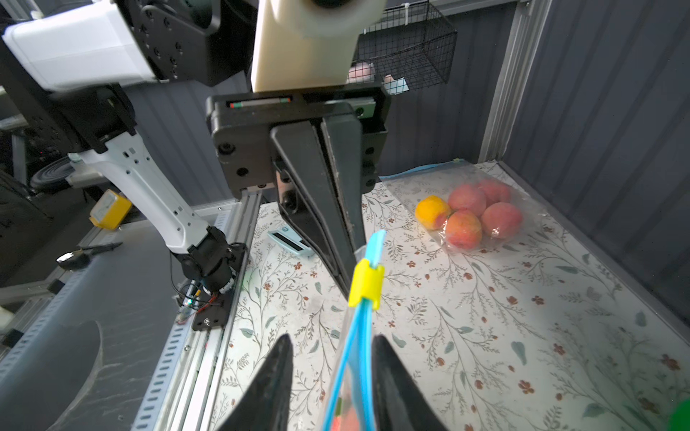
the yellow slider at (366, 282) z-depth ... 88 mm
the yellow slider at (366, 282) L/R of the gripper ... right
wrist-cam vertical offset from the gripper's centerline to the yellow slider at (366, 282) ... up 27 mm
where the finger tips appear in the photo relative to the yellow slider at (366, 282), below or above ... below
